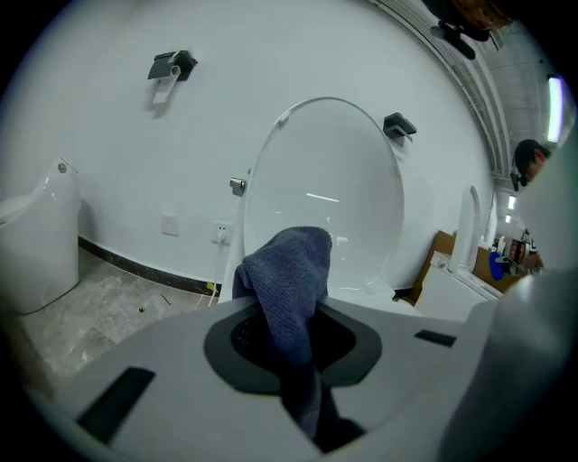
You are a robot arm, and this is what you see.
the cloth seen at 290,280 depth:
6.4cm
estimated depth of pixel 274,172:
21.1cm
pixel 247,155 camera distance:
47.0cm
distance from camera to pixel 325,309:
6.4cm
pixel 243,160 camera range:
47.3cm
